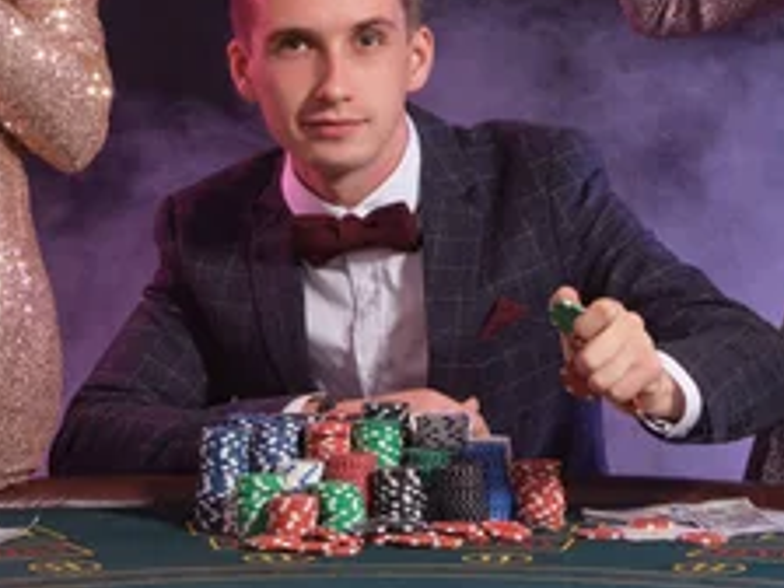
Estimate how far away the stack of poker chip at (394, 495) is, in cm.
275.2
